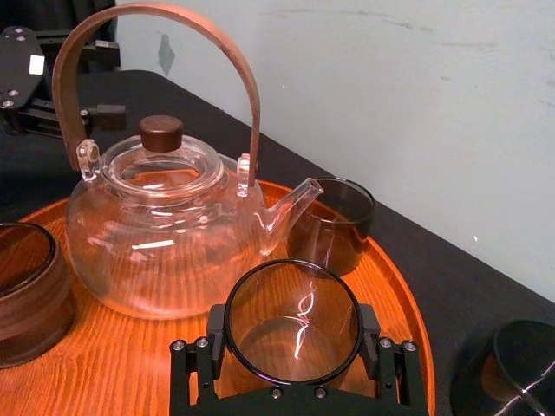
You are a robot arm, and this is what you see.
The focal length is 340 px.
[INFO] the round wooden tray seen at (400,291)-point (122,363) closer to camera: Point (122,363)
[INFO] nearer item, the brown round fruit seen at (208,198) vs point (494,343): Not in this picture
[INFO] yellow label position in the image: Not in this picture
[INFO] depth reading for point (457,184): 338 millimeters
